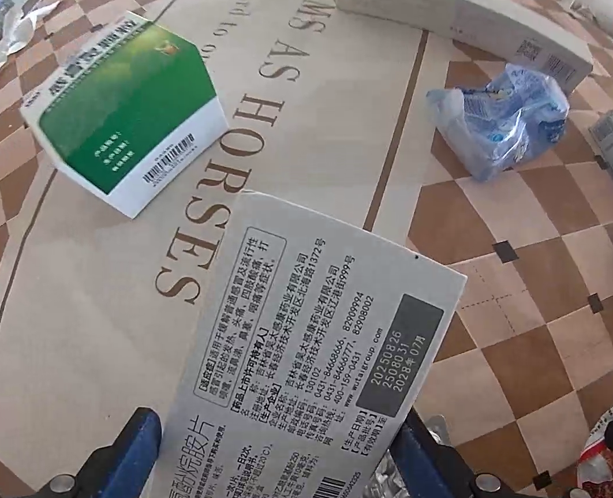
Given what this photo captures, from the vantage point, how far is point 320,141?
0.635 feet

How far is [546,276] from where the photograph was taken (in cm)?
16.9

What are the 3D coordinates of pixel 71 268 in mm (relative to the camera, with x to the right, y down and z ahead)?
(-140, 6, 179)

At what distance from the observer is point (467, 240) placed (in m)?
0.17

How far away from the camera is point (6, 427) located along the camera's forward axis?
0.15 m

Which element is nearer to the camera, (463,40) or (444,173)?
(444,173)

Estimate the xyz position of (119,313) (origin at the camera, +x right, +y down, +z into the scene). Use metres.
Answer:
(-0.101, 0.032, 0.170)

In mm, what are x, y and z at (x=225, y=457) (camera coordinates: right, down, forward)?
(-22, 57, 83)

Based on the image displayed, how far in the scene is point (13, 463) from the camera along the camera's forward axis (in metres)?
0.14

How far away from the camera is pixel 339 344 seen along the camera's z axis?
0.273ft

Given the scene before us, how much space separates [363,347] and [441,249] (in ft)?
0.36

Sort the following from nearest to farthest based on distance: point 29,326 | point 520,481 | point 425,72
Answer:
point 520,481 → point 29,326 → point 425,72

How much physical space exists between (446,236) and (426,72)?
4.63 inches

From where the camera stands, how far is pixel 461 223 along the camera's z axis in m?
0.18

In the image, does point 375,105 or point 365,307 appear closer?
point 365,307

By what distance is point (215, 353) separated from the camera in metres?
0.08

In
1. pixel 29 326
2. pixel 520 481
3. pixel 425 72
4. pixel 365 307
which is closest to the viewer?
pixel 365 307

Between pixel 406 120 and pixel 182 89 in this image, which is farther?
pixel 406 120

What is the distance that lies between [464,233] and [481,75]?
5.08 inches

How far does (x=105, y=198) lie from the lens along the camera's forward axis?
16.1cm

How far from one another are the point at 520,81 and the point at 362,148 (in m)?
0.12

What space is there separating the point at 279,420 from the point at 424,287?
50 millimetres

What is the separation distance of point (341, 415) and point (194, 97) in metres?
0.16
